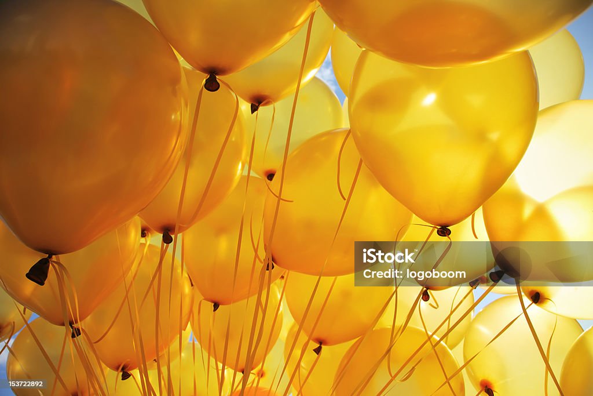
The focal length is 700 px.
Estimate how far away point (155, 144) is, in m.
0.967
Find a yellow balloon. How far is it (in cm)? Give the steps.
Location: (443, 129)
Opposite edges: (352, 133), (534, 126)
Size in the image = √((534 - 352)² + (133 - 126)²) = 182 px
Real size ≈ 26.0 cm
Depth = focal length × real size / size in the image = 700 × 26.0 / 182 = 100.0 cm
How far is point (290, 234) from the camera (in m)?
1.150
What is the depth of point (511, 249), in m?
1.056
